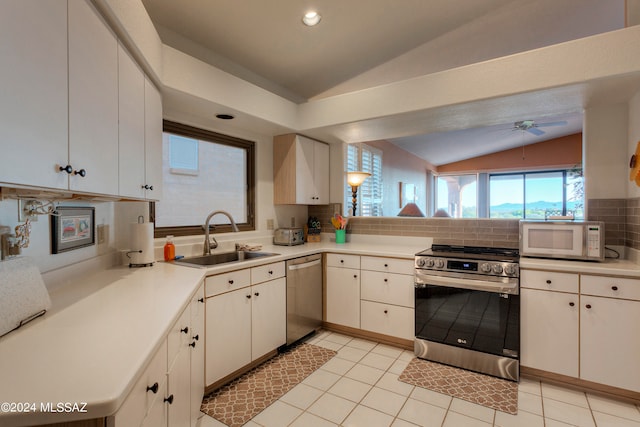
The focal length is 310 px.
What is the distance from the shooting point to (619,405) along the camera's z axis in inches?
81.5

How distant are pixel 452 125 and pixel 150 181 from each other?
2.71m

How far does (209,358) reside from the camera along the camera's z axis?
2.11 metres

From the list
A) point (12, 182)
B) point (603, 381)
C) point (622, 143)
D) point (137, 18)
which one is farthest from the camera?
point (622, 143)

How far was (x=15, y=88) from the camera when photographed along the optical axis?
834 millimetres

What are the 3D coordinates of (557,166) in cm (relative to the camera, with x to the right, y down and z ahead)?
(524, -104, 692)

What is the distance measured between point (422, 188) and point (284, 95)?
15.1ft

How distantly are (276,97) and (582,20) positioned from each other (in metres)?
2.57

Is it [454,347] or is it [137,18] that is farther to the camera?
[454,347]

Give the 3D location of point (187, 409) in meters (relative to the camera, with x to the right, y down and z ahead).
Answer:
(-0.63, 0.93, 1.49)

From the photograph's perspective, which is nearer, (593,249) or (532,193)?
(593,249)

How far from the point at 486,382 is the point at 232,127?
3.10 metres

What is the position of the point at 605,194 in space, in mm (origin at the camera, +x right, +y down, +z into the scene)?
(2347, -156, 2578)

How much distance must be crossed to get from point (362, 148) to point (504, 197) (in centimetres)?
495

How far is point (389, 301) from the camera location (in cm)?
292

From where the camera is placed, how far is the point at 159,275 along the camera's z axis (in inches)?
75.4

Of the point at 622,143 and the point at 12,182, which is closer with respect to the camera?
the point at 12,182

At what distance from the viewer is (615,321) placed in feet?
6.91

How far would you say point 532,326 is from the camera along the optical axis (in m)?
2.35

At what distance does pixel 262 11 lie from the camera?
2.37 m

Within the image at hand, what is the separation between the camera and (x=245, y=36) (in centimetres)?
264

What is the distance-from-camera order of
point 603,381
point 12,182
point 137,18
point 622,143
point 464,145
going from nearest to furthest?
point 12,182 < point 137,18 < point 603,381 < point 622,143 < point 464,145

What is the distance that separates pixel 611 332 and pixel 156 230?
11.1ft
